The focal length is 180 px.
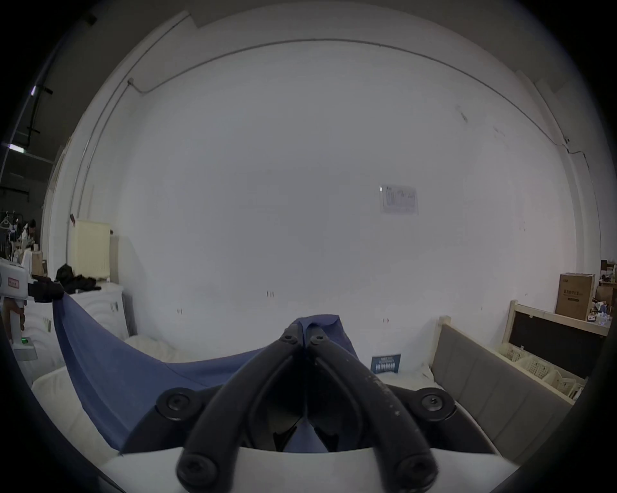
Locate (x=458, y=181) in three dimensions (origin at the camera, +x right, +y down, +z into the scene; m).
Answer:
(0.941, -0.412, 0.848)

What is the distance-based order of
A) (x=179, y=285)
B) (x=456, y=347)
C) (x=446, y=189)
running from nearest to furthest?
1. (x=456, y=347)
2. (x=446, y=189)
3. (x=179, y=285)

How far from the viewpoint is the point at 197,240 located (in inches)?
37.69

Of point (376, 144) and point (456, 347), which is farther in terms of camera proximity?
point (376, 144)

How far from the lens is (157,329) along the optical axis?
96.3cm

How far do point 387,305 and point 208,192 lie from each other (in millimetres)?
1196

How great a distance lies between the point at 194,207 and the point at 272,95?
92.2 centimetres

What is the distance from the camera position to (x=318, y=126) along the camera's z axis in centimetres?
92.5

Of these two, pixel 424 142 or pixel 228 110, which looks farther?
pixel 228 110

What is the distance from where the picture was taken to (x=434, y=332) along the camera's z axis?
805 millimetres

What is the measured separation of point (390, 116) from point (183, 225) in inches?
58.26

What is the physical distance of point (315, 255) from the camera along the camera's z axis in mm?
902

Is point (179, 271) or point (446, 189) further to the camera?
point (179, 271)

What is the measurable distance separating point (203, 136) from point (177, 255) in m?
0.833

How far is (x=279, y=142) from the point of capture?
3.080 feet

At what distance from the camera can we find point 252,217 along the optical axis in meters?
0.933

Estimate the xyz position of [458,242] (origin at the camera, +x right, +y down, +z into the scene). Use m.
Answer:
(0.884, -0.028, 0.840)

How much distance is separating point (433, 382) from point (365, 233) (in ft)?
2.907

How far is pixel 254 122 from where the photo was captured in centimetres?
95.8

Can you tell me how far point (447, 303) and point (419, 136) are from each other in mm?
1029

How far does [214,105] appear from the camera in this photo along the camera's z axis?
3.272 ft

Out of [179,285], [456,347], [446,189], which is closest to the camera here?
[456,347]

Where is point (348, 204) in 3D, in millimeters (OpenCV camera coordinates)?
(201, -219, 899)
